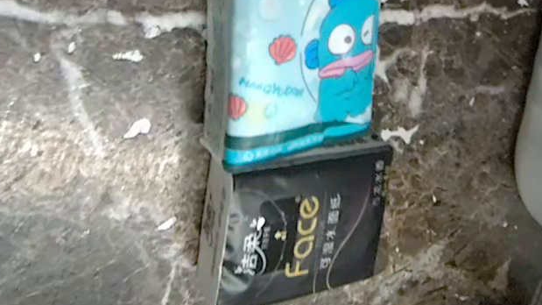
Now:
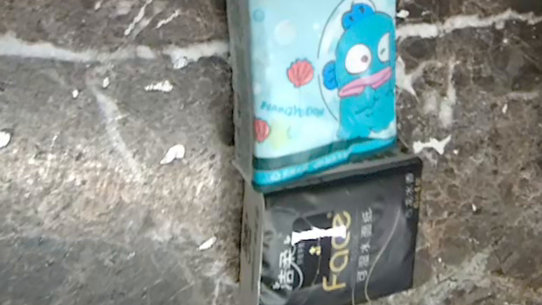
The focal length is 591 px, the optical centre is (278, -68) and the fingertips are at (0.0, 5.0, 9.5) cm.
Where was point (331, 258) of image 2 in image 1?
[296, 244]
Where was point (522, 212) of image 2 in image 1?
[479, 206]
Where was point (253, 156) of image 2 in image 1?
[225, 134]
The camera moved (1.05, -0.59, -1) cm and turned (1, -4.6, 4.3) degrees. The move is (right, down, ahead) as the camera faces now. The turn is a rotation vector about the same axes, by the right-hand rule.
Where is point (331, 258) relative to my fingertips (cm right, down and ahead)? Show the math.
In image 1: (296, 244)
Lens distortion: small
With the camera's turn undone = (296, 244) rotated by (-1, 4.6, -4.3) degrees = (368, 256)
Disparity in x = 368 − 331 = 37 px
Pixels from centre = 368 − 278 = 90 px
Depth = (focal length × move right − pixels from centre × move ahead) / disparity = (591 × 1.05 − 90 × (-1)) / 37 = (620.55 − (-90)) / 37 = 710.55 / 37 = 19.2 cm
Right of the camera ≈ 1.7 cm
Down from the camera ≈ 9.9 cm
From the fingertips = (right, down, depth) − fingertips = (1.7, 9.9, 19.2) − (0.0, 5.0, 9.5) = (1.7, 4.9, 9.7) cm
Between the fingers? no
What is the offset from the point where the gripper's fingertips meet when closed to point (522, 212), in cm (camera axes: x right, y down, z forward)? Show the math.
In image 1: (479, 206)
Lens distortion: small
With the camera's turn undone = (479, 206) rotated by (-1, 4.6, -4.3) degrees = (557, 210)
Disparity in x = 557 − 522 = 35 px
Pixels from centre = 557 − 278 = 279 px
Depth = (focal length × move right − pixels from centre × move ahead) / disparity = (591 × 1.05 − 279 × (-1)) / 35 = (620.55 − (-279)) / 35 = 899.55 / 35 = 25.7 cm
Right of the camera ≈ 10.6 cm
Down from the camera ≈ 11.4 cm
From the fingertips = (right, down, depth) − fingertips = (10.6, 11.4, 25.7) − (0.0, 5.0, 9.5) = (10.6, 6.4, 16.2) cm
Between the fingers? no
